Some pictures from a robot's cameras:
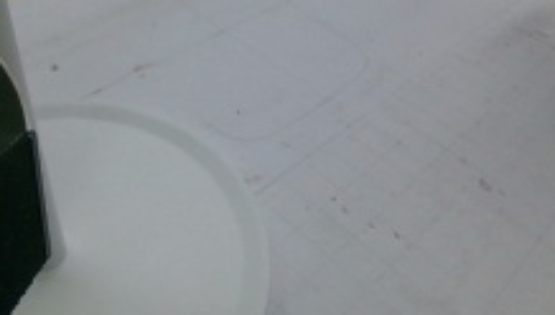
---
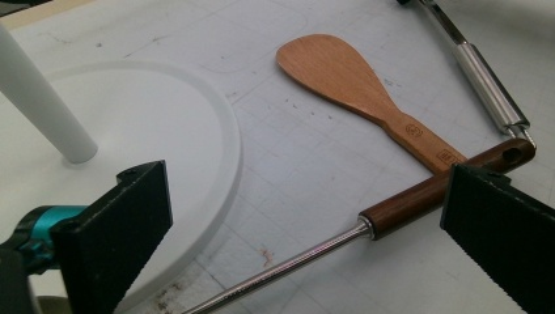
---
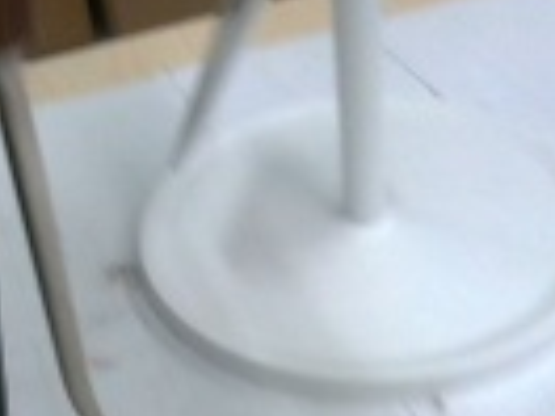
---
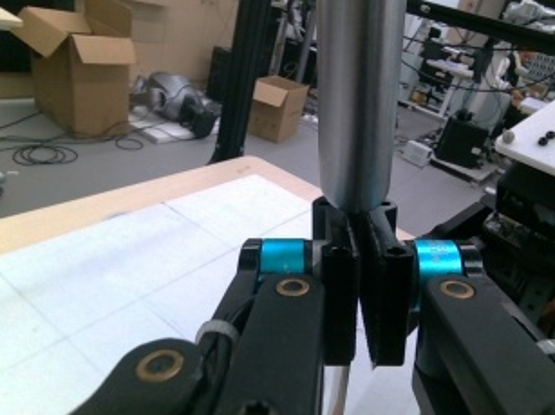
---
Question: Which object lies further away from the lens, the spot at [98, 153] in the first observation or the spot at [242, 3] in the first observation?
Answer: Comparing how far the spot at [98, 153] in the first observation and the spot at [242, 3] in the first observation are from the camera, the farther is the spot at [242, 3] in the first observation.

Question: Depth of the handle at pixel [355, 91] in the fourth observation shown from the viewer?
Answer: The camera depth at the handle at pixel [355, 91] in the fourth observation shown is 8.4 centimetres.

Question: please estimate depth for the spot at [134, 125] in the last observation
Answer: The camera sees the spot at [134, 125] in the last observation at a depth of 232.1 centimetres.

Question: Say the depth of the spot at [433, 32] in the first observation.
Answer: The depth of the spot at [433, 32] in the first observation is 44.6 centimetres.

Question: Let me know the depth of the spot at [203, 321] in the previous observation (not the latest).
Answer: The spot at [203, 321] in the previous observation (not the latest) has a depth from the camera of 37.4 centimetres.

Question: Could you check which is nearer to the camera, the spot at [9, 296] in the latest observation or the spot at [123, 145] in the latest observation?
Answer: Looking at the spot at [9, 296] in the latest observation and the spot at [123, 145] in the latest observation, what sits nearer the lens is the spot at [9, 296] in the latest observation.

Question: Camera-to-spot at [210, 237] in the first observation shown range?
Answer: The spot at [210, 237] in the first observation shown sits 27.3 centimetres from the camera.

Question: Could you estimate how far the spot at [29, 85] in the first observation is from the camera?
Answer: The distance from the camera to the spot at [29, 85] in the first observation is 34.1 centimetres.

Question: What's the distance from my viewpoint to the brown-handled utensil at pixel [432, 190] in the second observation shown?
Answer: The depth of the brown-handled utensil at pixel [432, 190] in the second observation shown is 16.2 centimetres.

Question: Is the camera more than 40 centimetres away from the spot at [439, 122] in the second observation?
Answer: No.

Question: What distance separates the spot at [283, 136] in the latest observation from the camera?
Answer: The depth of the spot at [283, 136] in the latest observation is 278.6 centimetres.

